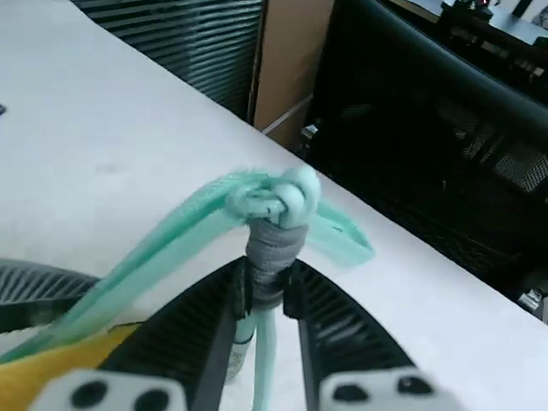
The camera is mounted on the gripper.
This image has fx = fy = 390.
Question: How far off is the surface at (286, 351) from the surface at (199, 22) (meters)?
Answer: around 0.970 m

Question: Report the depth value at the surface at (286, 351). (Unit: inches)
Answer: around 13.9 in

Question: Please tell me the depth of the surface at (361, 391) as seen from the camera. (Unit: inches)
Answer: around 3.0 in

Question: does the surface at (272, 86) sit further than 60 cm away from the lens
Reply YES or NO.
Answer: YES

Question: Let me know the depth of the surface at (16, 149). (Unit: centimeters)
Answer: around 43.0 cm

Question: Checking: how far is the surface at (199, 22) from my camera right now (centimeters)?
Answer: around 106.4 cm

